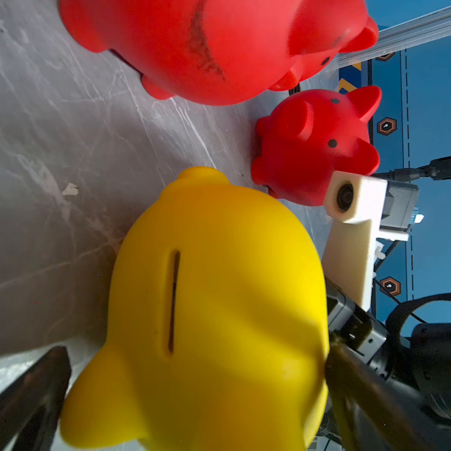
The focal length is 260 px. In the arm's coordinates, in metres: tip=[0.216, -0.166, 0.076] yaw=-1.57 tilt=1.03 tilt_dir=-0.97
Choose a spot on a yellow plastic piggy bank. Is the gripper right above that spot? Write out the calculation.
Yellow plastic piggy bank: pixel (204, 376)
Going straight down, the gripper lands at: (199, 360)
Error right in the picture ≈ -0.013 m
Error up in the picture ≈ 0.004 m
Picture right, in the arm's axes = (cos(yaw), sin(yaw)) = (cos(-1.57), sin(-1.57)) = (0.001, -1.000)
Picture up, in the arm's axes = (-sin(yaw), cos(yaw)) = (1.000, 0.001)
Move = error right × picture right + error up × picture up = -0.013 × (0.001, -1.000) + 0.004 × (1.000, 0.001) = (0.004, 0.013) m
Goal = tip + move = (0.216, -0.166) + (0.004, 0.013) = (0.220, -0.153) m
Length of the move = √(0.004² + 0.013²) = 0.014 m
Lined up (within 0.02 m)? 0.014 < 0.02, so yes
